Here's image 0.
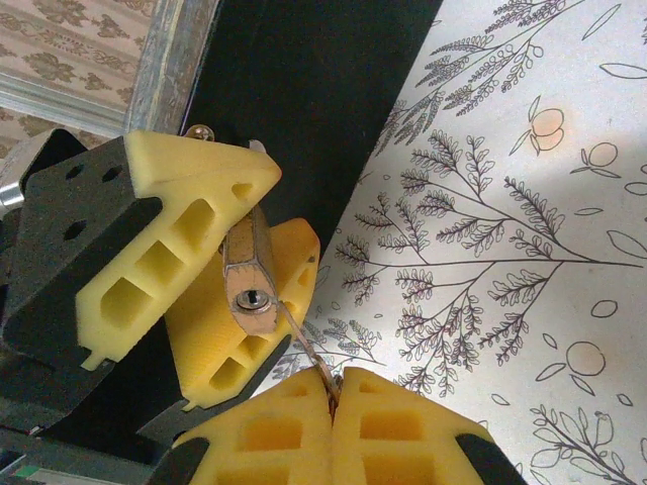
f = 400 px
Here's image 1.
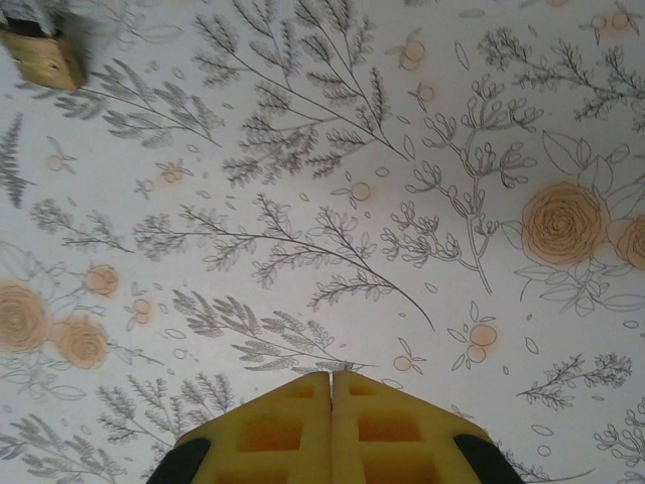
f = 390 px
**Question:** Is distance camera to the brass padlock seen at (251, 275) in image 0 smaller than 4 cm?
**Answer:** No

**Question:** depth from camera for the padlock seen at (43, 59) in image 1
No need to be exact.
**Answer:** Around 18 cm

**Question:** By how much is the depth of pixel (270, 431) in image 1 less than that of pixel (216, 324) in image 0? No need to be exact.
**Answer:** 4 cm

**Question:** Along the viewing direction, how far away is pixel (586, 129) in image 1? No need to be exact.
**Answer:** Around 18 cm

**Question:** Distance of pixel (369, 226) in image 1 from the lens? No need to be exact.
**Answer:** Around 19 cm

